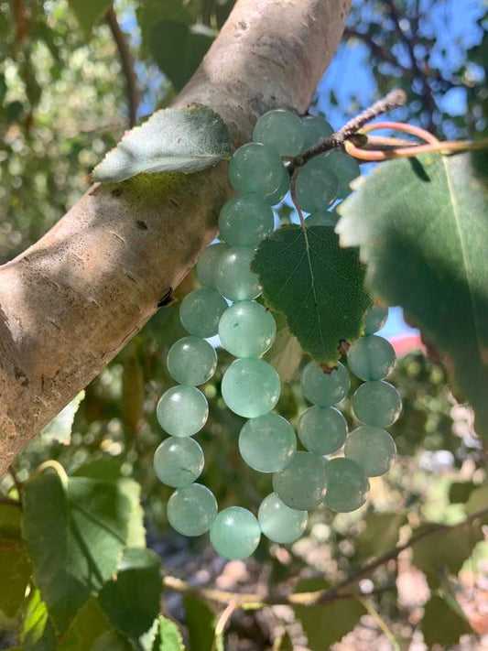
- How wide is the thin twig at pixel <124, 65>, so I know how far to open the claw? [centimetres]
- Approx. 0.3 cm
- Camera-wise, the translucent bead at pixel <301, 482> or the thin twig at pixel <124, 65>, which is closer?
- The translucent bead
